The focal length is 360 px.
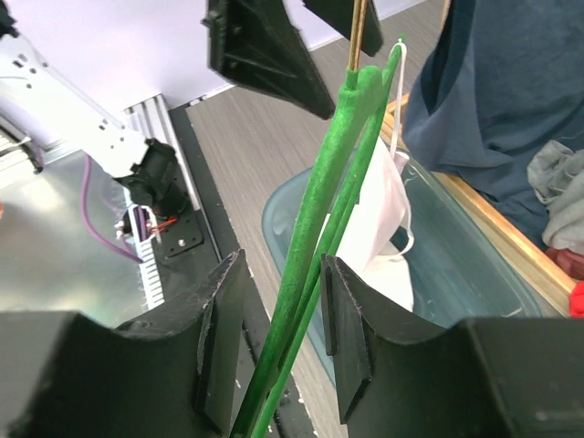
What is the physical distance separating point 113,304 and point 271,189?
12.67 inches

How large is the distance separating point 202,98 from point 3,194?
0.464 metres

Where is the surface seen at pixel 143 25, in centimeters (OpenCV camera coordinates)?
(-28.6, -37.0, 67.6)

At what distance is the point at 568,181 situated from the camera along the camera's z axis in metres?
0.473

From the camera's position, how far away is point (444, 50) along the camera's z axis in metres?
0.350

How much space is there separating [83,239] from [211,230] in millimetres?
246

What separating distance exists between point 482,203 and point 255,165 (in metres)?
0.381

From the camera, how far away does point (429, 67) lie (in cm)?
38.6

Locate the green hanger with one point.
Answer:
(312, 246)

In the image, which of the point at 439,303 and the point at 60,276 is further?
the point at 60,276

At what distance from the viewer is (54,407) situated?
0.113ft

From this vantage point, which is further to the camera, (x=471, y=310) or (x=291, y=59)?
(x=471, y=310)

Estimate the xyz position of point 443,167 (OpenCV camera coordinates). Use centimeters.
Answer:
(20.6, -7.0, 48.7)

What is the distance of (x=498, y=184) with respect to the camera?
0.493 meters

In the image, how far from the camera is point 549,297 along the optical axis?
0.457 meters

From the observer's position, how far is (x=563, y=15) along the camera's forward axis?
33.6 cm

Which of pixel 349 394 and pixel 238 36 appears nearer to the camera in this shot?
pixel 349 394

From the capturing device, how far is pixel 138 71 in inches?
29.23
